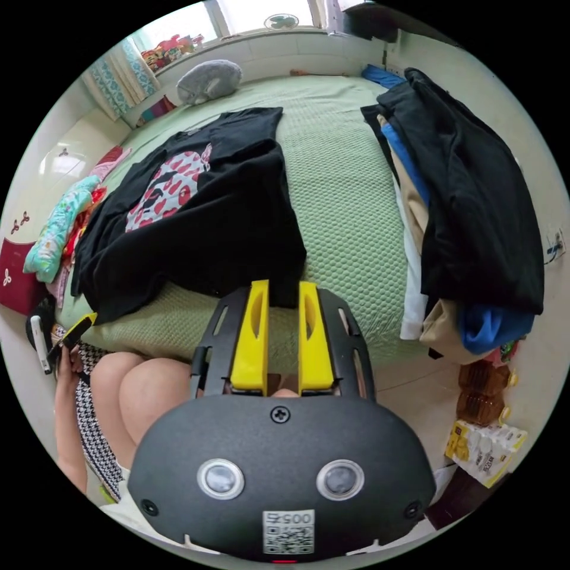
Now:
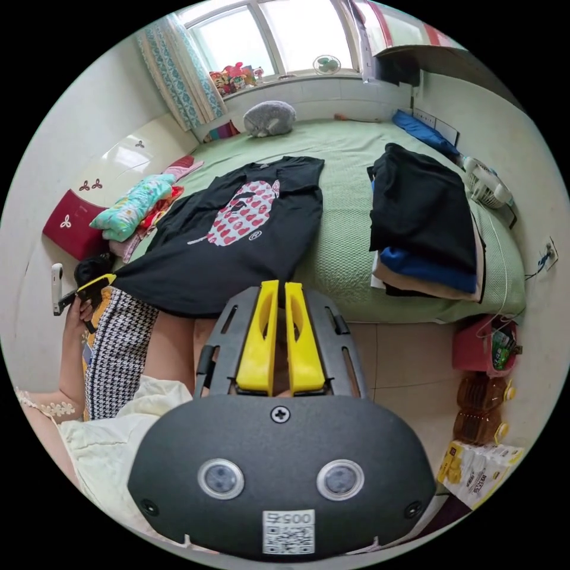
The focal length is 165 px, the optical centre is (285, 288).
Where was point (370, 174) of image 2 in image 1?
[372, 116]
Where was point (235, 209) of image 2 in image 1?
[148, 204]
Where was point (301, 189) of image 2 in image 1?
[245, 150]
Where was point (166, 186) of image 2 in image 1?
[84, 193]
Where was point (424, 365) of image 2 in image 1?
[425, 356]
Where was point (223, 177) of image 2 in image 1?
[142, 161]
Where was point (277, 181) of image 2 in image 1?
[209, 145]
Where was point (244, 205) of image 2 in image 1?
[160, 194]
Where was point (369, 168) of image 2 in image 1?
[366, 109]
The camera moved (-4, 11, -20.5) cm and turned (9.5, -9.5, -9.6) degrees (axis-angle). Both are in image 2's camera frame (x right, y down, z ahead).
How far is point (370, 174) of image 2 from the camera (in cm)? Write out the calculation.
Same point in image 1: (372, 116)
Lens distortion: too large to triangulate
Depth ~ 36.9 cm
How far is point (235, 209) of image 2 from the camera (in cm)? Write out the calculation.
Same point in image 1: (148, 204)
Lens distortion: too large to triangulate
Depth ~ 52.9 cm
